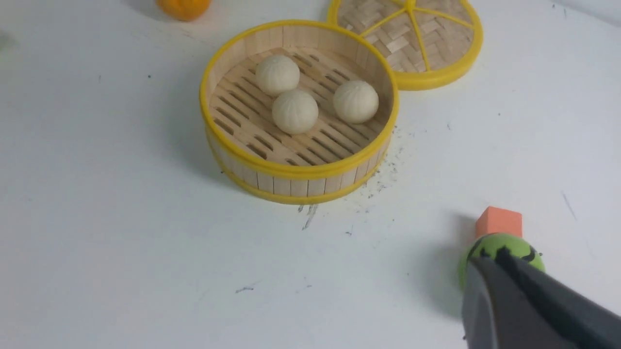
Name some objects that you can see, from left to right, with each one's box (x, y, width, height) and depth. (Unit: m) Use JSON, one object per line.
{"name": "bamboo steamer basket", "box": [199, 20, 200, 185], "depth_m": 0.491}
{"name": "woven bamboo steamer lid", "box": [327, 0, 156, 90], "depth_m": 0.597}
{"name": "green round object", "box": [458, 233, 87, 57], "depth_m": 0.400}
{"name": "orange block", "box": [475, 206, 48, 32], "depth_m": 0.446}

